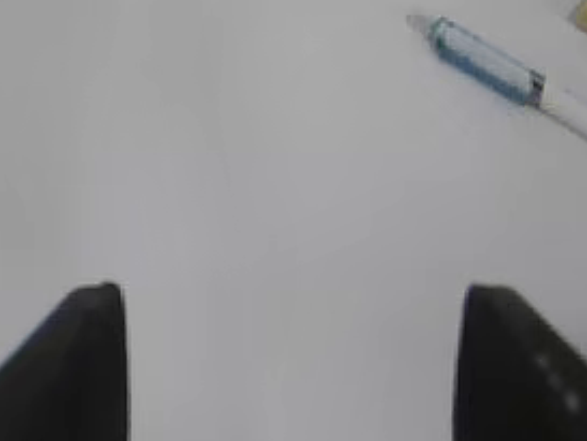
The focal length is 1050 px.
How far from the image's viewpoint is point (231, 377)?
14.51 inches

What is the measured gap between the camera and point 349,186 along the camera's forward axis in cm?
40.6

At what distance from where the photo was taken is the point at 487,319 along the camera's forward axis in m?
0.110

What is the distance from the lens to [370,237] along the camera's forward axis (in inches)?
15.58

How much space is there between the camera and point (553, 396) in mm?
95

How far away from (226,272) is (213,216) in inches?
0.91

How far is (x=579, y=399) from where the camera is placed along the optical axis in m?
0.094

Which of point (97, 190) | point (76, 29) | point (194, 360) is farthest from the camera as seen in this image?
point (76, 29)

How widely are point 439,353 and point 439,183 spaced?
0.068 meters

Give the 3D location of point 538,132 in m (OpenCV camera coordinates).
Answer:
(0.097, -0.035, 0.422)

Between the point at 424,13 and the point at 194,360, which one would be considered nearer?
the point at 194,360

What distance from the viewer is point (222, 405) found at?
36.4cm

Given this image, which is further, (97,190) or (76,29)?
(76,29)

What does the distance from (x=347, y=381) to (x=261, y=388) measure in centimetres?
2.9

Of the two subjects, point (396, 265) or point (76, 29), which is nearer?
point (396, 265)

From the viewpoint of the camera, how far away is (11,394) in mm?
94

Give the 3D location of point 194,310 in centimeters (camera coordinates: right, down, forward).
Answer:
(-3.5, 3.1, 37.9)

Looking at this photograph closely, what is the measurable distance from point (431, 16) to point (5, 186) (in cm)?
19.0

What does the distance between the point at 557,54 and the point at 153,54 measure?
0.169m

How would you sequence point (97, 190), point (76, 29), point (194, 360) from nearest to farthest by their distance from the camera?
point (194, 360)
point (97, 190)
point (76, 29)

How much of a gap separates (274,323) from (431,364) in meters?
0.056

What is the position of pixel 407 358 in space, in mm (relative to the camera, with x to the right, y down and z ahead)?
(39, 47, 375)

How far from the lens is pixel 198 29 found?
1.438 ft
